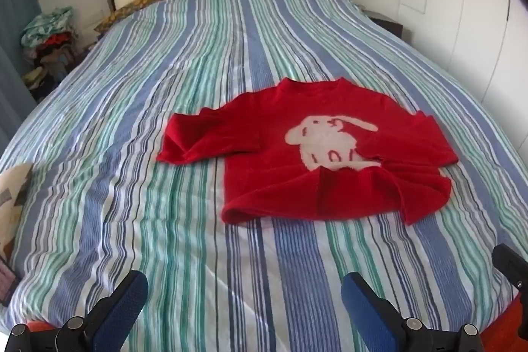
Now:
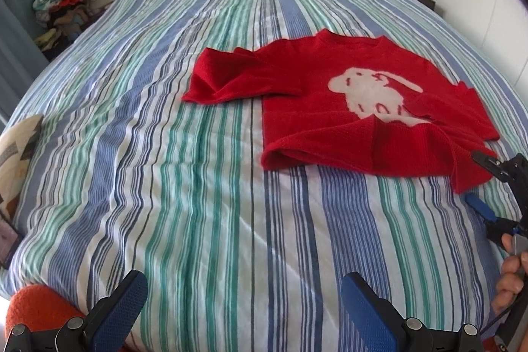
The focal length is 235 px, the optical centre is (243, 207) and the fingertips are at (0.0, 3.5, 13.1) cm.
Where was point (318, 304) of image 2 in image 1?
[271, 334]
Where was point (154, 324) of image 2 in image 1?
out of view
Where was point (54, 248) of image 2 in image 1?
[53, 291]
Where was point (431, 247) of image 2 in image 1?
[378, 279]
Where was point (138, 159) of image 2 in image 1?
[121, 215]
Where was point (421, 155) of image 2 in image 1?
[367, 197]
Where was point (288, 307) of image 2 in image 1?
[246, 337]
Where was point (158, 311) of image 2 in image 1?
[143, 343]
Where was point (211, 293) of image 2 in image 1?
[184, 328]
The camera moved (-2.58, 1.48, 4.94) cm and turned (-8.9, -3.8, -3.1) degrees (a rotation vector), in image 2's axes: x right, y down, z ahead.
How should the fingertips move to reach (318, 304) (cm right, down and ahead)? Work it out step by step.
Same point in image 1: (271, 334)
Lens distortion: too large to triangulate
Depth by eye ~ 18.1 cm
Right of the camera ~ 6.4 cm
Down from the camera ~ 8.3 cm
Offset = (right, down, depth) - fingertips = (6.4, 8.3, 18.1) - (0.0, 3.5, 13.1) = (6.4, 4.8, 5.0) cm
Between the fingers? no
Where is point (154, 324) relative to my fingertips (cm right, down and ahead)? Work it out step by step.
Same point in image 1: out of view, so can't triangulate
Depth by eye ~ 18.9 cm
Right of the camera ~ -8.4 cm
Down from the camera ~ 11.0 cm
Offset = (right, down, depth) - fingertips = (-8.4, 11.0, 18.9) - (0.0, 3.5, 13.1) = (-8.4, 7.5, 5.8) cm
Between the fingers? no
